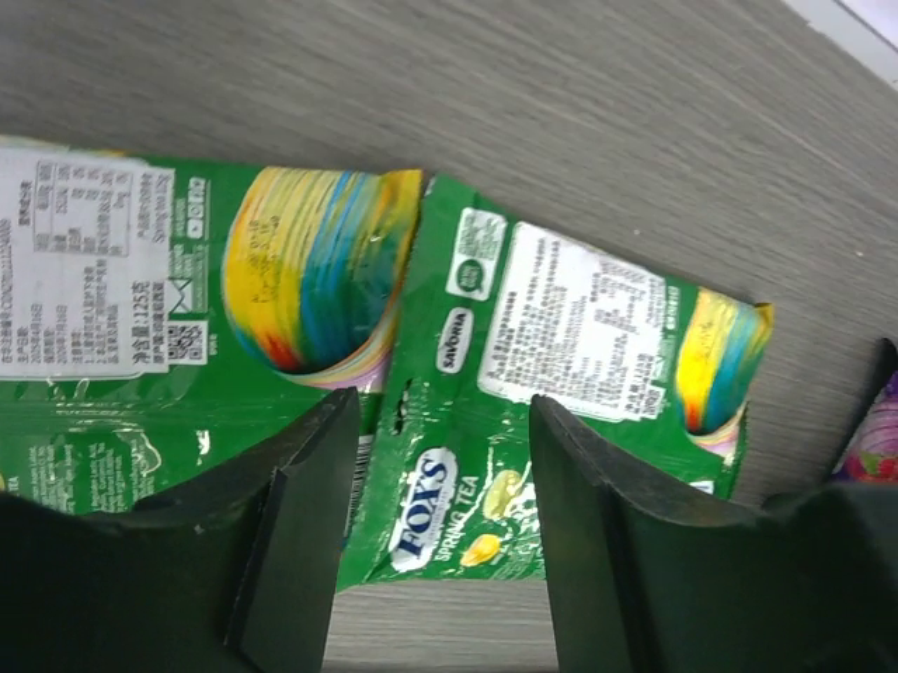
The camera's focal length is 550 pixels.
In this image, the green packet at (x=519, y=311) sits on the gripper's right.
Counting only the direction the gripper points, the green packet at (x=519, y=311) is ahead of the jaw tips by 39 millimetres.
